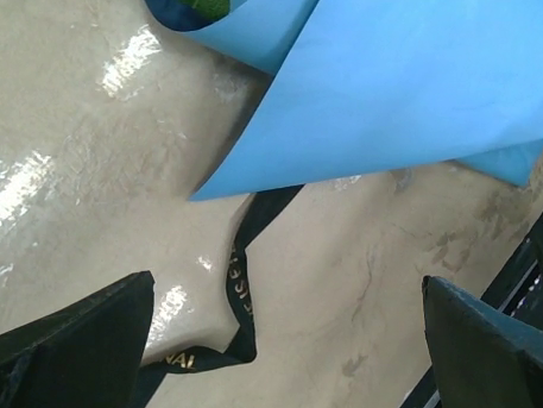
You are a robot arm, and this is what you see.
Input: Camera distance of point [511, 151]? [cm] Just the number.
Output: 36.6
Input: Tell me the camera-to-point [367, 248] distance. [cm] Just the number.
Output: 36.4
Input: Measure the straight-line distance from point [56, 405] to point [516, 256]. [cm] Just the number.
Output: 41.8
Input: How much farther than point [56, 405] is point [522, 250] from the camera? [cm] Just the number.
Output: 31.9
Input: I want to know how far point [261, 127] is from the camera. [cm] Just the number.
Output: 26.7
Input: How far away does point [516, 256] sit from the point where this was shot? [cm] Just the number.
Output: 41.2
